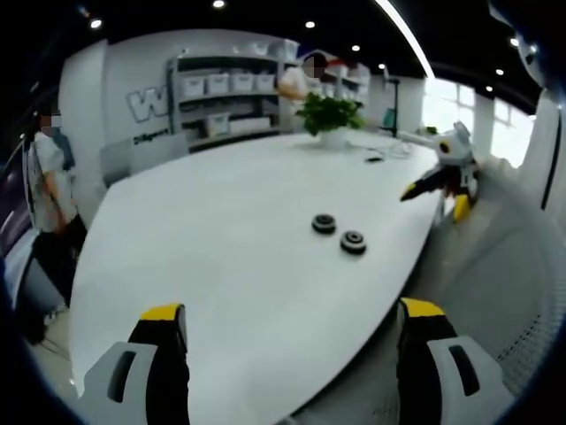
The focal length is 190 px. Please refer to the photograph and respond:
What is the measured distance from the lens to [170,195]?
0.492 meters

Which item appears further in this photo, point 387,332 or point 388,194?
point 388,194

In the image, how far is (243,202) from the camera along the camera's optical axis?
1.416 feet

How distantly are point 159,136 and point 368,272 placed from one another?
280.4 cm

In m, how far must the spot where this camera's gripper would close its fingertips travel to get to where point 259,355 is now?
0.095

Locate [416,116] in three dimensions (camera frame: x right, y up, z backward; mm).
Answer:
(3370, 2656, -3560)

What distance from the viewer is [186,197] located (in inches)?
18.60

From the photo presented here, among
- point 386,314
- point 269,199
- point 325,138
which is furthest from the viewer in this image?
point 325,138

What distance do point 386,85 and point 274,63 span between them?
5.131ft

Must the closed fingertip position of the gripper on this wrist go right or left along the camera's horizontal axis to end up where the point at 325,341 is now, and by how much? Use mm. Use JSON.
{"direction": "right", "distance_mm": 37}

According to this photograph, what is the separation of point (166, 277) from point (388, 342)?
311 millimetres

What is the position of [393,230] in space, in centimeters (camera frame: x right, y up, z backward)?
(20.4, -2.5, -32.3)

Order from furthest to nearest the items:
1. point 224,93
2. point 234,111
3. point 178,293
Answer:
point 234,111 → point 224,93 → point 178,293

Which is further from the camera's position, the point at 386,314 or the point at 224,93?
the point at 224,93

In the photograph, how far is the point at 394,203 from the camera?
0.417 meters

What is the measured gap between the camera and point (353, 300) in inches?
8.20

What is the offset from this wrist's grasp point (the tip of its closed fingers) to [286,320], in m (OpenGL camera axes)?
(-0.004, -0.057, -0.075)

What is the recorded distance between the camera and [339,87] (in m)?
2.935

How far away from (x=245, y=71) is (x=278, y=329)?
10.338 feet

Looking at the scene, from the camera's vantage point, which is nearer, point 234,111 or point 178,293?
point 178,293

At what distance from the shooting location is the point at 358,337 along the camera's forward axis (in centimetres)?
16.5

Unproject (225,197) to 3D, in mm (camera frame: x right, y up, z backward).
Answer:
(-157, 50, -455)

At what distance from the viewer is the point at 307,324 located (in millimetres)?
185

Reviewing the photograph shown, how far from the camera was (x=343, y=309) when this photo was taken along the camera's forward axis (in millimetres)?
199

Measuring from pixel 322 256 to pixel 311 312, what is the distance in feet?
0.324

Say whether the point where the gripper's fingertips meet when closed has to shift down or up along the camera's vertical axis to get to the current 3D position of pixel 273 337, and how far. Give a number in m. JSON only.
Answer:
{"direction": "down", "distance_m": 0.069}

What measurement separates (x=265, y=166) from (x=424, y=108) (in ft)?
17.013
